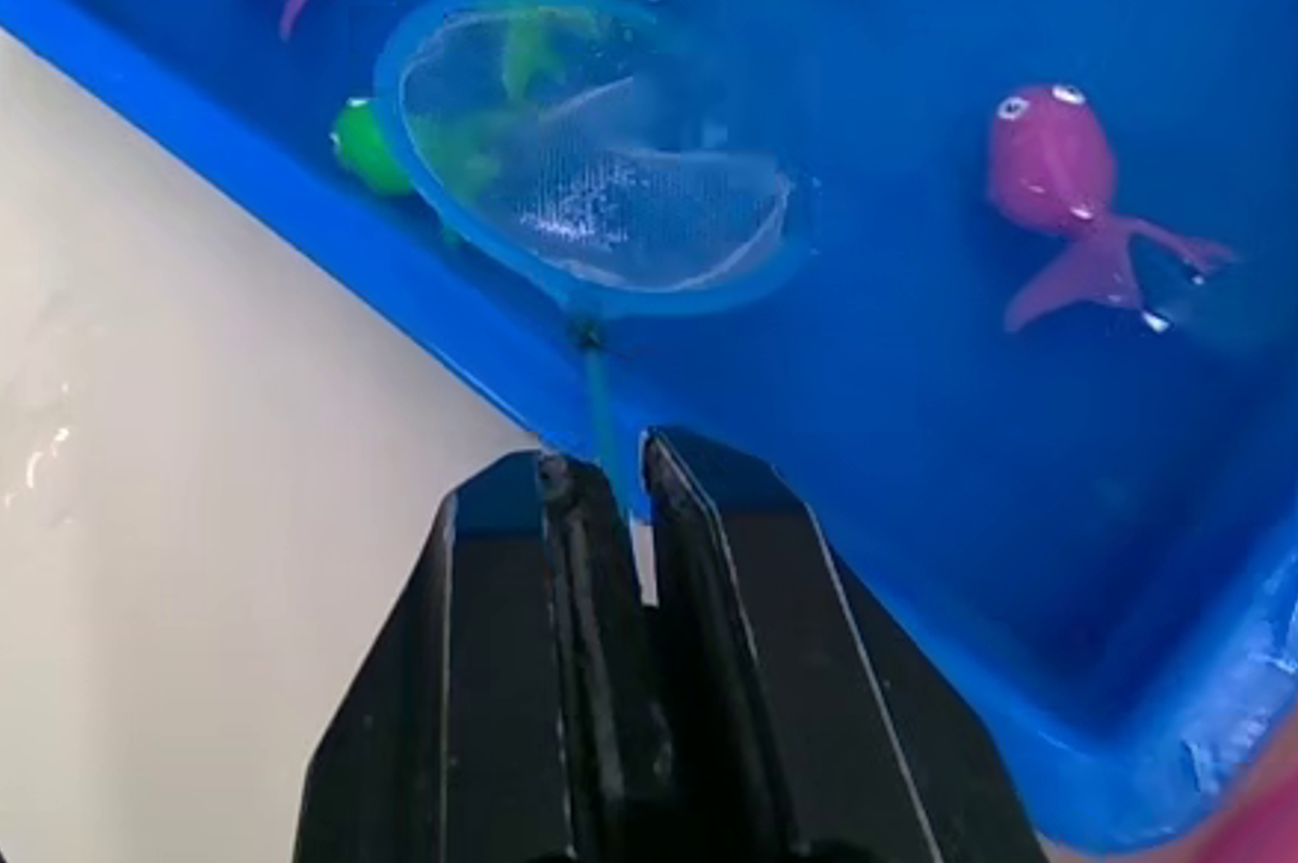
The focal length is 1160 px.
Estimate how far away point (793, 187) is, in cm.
19.6
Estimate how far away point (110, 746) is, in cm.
24.7
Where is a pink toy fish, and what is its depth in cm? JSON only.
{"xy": [1054, 164], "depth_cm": 17.4}
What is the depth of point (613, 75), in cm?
19.0
